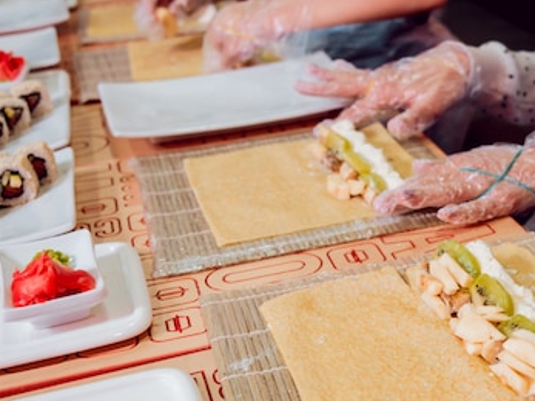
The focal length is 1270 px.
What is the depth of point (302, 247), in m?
0.99
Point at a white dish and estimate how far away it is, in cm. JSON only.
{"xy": [213, 101], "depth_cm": 125.2}
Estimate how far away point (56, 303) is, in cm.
86.7
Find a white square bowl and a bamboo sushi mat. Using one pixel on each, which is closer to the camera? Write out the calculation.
White square bowl: at (60, 304), depth ≈ 86.9 cm
Bamboo sushi mat: at (195, 233), depth ≈ 100.4 cm
Compare the depths: 86.9 < 100.4
Closer to the camera: white square bowl
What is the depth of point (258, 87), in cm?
128.4
